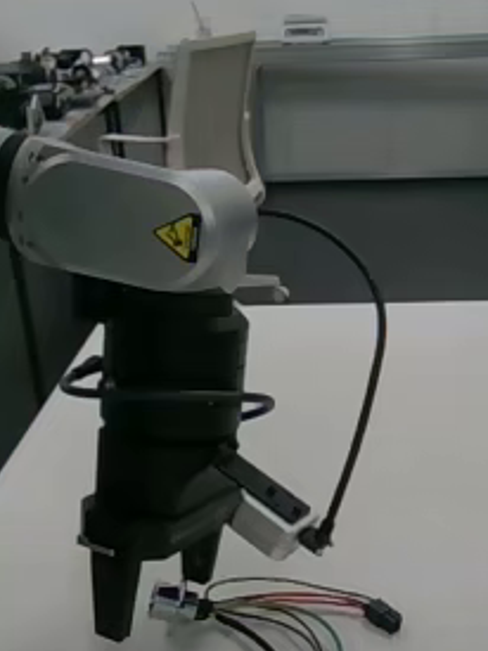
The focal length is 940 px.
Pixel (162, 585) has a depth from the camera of 63 centimetres.
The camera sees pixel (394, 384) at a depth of 100 centimetres.
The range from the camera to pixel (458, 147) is 490 centimetres.
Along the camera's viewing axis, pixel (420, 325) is 117 centimetres out.
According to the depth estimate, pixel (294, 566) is 68 centimetres from the camera.
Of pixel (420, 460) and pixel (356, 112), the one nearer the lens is pixel (420, 460).
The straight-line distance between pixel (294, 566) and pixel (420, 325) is 55 centimetres.
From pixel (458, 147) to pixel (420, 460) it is 431 centimetres.
